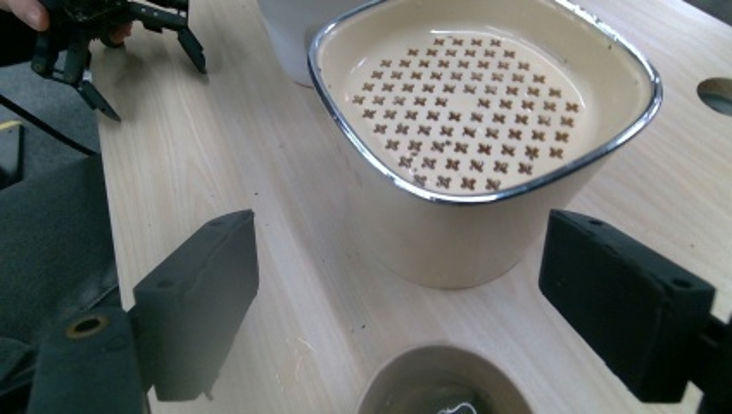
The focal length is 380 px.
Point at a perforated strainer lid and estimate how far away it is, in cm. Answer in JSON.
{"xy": [473, 107], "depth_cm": 19.7}
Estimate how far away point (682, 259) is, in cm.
25.2
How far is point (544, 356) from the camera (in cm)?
22.7
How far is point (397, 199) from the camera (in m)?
0.16
